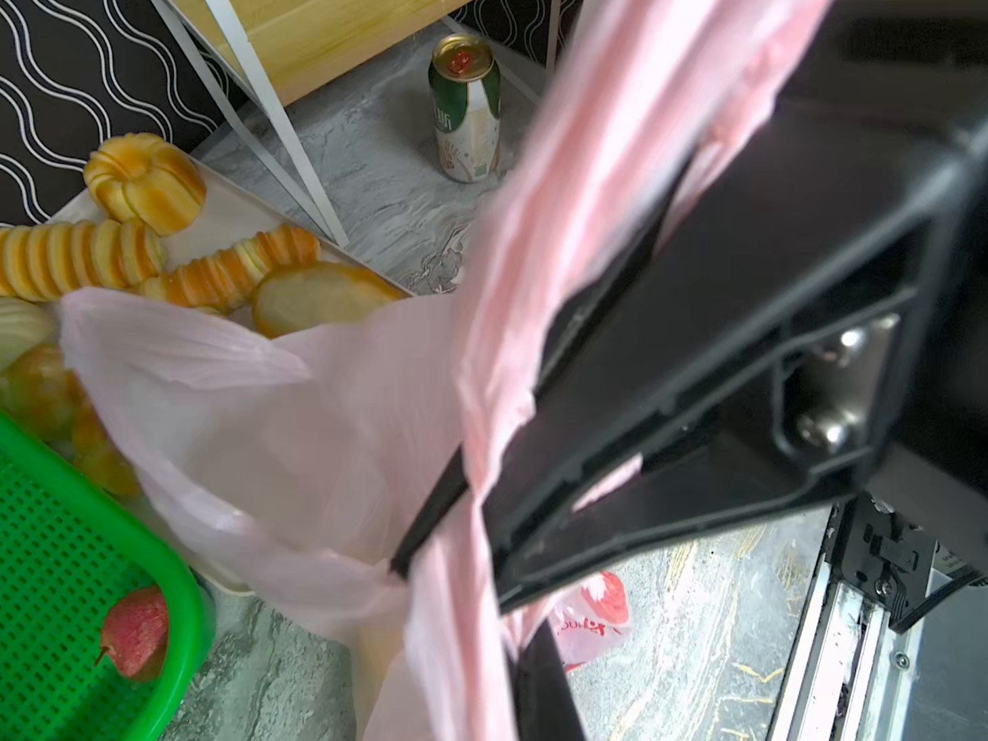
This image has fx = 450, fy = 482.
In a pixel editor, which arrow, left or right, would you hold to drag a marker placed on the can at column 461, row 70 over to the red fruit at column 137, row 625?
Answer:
Left
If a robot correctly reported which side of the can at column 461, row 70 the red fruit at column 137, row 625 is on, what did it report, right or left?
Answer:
Left
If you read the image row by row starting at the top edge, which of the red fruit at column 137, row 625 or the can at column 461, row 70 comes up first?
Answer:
The can
